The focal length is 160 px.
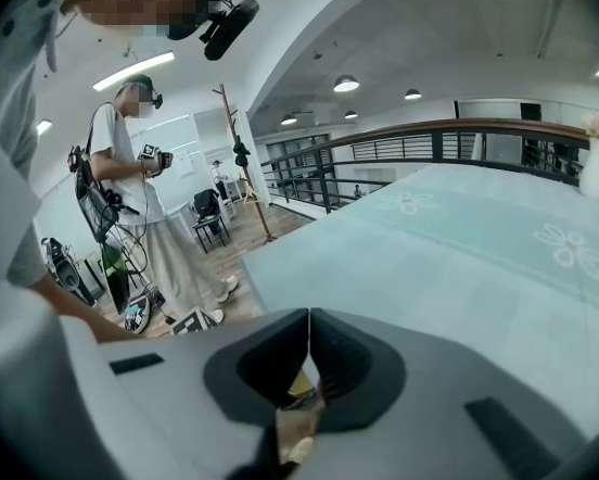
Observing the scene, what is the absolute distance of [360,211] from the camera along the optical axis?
0.363 meters

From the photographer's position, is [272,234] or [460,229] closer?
[460,229]

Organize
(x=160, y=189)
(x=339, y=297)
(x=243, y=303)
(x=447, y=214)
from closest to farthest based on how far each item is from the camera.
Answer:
(x=339, y=297) → (x=447, y=214) → (x=243, y=303) → (x=160, y=189)

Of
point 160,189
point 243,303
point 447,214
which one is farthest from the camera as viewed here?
point 160,189

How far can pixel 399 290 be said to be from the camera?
0.527ft

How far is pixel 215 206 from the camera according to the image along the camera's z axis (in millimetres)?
2338

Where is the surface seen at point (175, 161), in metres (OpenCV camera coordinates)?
(-2.396, -1.446, 2.524)

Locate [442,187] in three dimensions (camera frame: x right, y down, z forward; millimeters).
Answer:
(414, -147, 365)

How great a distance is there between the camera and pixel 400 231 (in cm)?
25.0

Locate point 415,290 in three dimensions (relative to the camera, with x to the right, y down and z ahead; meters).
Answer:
(0.125, 0.057, 0.153)

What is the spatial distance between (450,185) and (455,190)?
0.057m

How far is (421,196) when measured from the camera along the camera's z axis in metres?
0.348

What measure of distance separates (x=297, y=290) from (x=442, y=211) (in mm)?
321

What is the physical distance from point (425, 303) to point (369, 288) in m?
0.063

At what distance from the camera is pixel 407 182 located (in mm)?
459

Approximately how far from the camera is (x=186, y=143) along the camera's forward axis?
8.401 ft

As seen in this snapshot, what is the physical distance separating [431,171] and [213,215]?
2519mm

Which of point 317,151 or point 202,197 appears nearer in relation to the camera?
point 317,151

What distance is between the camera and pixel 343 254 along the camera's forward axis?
0.810ft

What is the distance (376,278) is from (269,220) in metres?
2.779

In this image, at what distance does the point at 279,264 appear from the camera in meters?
0.269

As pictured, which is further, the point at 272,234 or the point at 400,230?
the point at 272,234

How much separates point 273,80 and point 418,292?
2.913m
